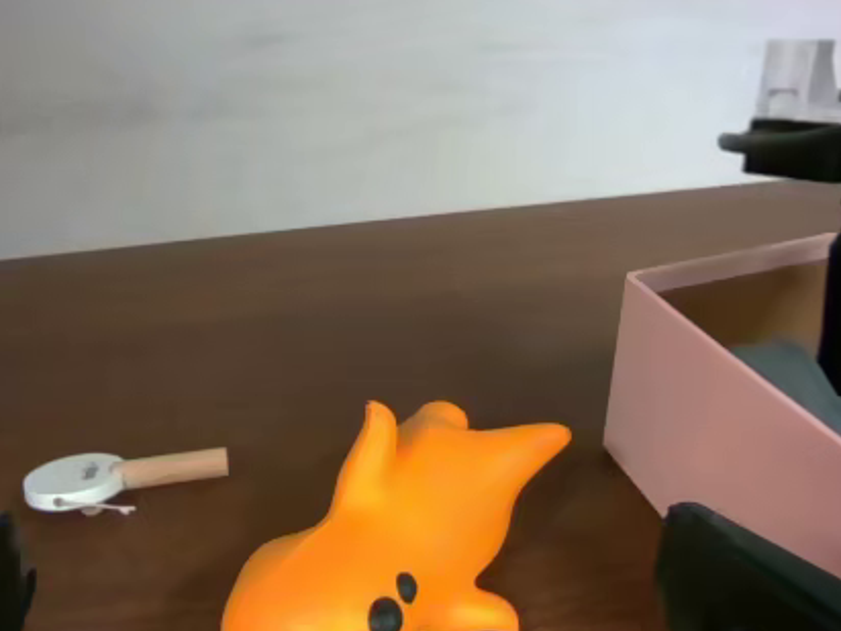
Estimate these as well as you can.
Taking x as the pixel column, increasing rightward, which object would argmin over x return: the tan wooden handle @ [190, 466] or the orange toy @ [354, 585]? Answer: the tan wooden handle
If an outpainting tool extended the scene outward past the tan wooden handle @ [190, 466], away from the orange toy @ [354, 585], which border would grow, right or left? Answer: left
